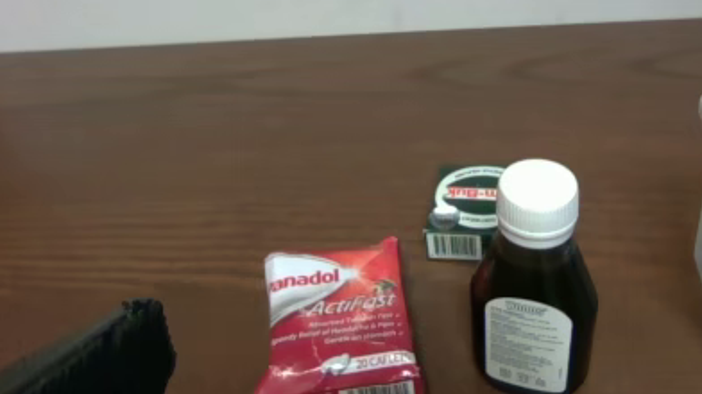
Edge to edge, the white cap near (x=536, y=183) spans 0.029 meters.
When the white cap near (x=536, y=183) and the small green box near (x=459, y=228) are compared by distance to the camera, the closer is the white cap.
